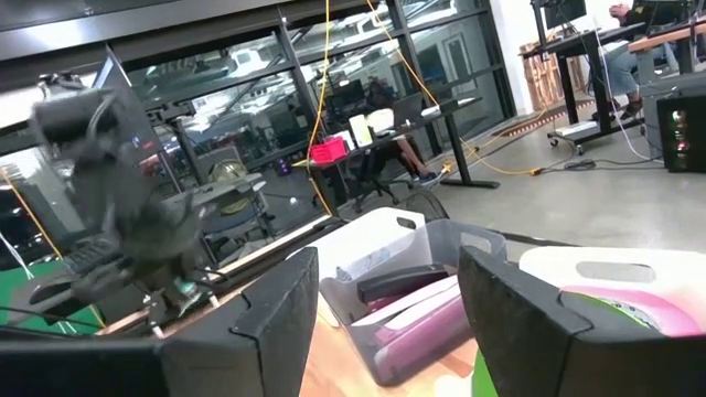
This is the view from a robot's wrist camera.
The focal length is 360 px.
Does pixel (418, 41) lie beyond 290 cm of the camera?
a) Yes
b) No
a
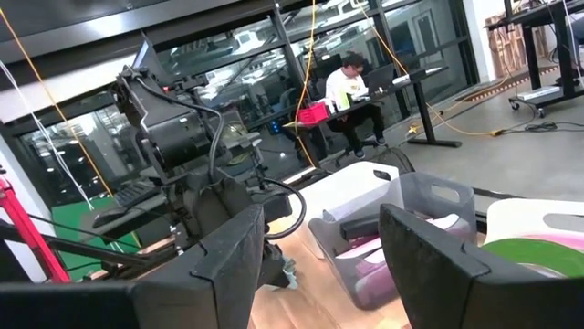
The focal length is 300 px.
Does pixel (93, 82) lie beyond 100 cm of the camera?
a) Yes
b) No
a
